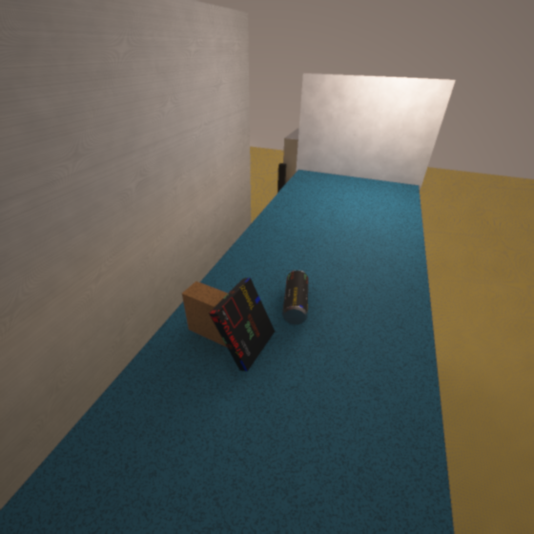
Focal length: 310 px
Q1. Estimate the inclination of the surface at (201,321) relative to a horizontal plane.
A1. 90 deg

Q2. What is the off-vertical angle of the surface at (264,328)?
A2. 26 deg

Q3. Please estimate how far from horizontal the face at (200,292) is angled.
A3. 0 deg

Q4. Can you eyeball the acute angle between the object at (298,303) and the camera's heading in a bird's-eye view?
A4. 6 deg

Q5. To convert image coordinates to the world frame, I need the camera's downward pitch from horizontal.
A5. 36 deg

